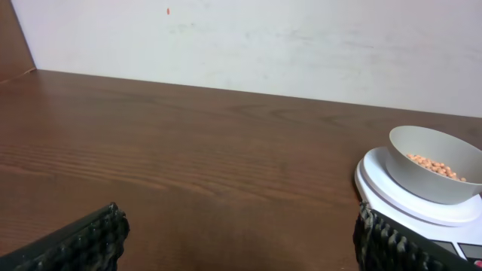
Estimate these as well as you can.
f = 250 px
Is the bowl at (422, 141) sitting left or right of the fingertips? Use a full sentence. In the photo, the bowl at (422, 141) is found to the right of the gripper.
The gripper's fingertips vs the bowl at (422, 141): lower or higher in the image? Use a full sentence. In the image, the gripper's fingertips appear lower than the bowl at (422, 141).
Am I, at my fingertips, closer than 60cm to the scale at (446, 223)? yes
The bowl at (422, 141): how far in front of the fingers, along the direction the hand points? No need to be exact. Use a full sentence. The fingertips would come level with the bowl at (422, 141) after a forward move of 24cm.
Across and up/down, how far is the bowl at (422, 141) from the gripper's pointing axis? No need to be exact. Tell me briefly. You'd move 26cm right and 9cm down.
